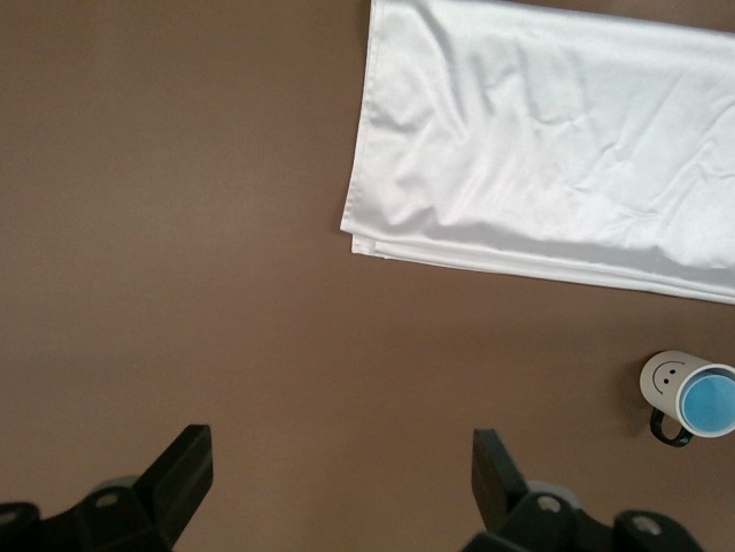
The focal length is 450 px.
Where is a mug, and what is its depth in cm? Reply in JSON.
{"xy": [687, 388], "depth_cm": 55.1}
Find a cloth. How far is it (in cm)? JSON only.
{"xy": [540, 143], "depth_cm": 59.9}
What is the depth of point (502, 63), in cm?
58.8
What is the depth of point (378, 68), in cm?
58.7
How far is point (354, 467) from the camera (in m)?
0.646
